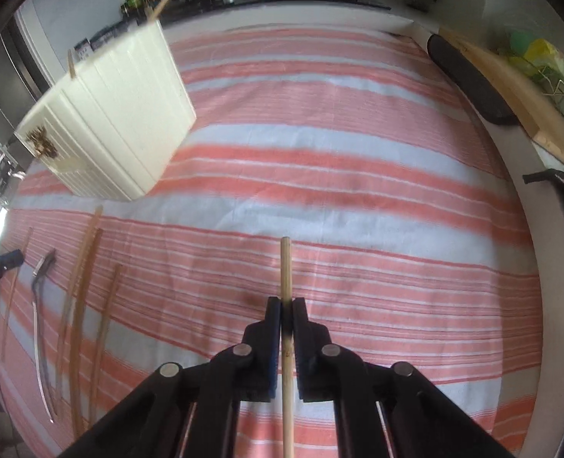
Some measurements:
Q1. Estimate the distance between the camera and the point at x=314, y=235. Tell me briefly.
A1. Approximately 14.9 cm.

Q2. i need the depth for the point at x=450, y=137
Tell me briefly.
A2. That's 18.3 cm.

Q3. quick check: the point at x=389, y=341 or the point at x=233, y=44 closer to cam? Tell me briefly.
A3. It's the point at x=389, y=341.

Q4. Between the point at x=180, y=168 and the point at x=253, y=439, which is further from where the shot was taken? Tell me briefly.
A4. That's the point at x=180, y=168.

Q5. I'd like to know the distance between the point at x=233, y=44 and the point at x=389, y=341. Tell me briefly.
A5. About 48.9 cm, straight-line.

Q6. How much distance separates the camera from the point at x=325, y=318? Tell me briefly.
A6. Approximately 12.6 cm.

